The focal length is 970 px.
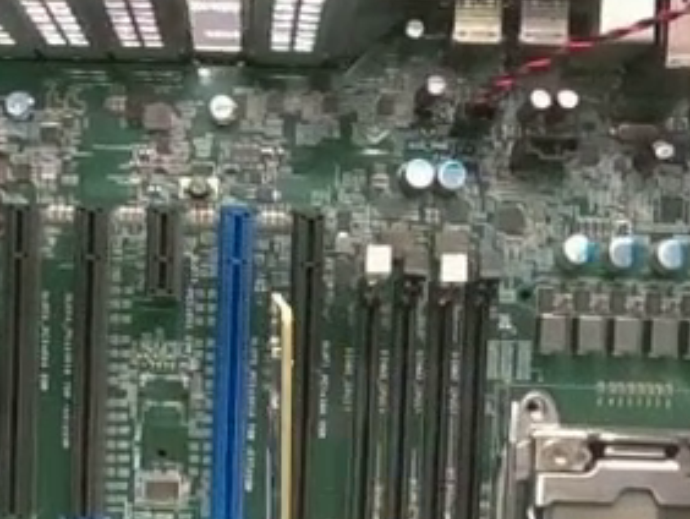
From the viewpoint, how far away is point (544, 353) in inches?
11.34

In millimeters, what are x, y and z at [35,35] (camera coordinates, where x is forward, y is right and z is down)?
(261, -84, -61)

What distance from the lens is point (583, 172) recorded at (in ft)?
0.967

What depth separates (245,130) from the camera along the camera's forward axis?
286 mm

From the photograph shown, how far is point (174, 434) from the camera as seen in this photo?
276 mm

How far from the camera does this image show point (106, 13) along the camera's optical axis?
0.244 metres

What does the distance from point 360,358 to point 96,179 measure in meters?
0.093

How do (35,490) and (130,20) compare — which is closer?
(130,20)

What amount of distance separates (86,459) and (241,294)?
0.064 metres

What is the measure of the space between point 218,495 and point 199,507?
14mm

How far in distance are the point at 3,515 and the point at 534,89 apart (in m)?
0.191

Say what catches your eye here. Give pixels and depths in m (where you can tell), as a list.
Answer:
- ram (282,483)
- motherboard (152,434): 0.275 m

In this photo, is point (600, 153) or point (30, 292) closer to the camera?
point (30, 292)

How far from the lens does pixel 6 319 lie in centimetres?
26.5

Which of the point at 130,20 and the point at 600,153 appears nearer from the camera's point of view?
the point at 130,20

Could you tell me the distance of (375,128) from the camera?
0.289 m

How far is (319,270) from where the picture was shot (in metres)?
0.276

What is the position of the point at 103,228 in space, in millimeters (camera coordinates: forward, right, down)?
(273, -69, -9)
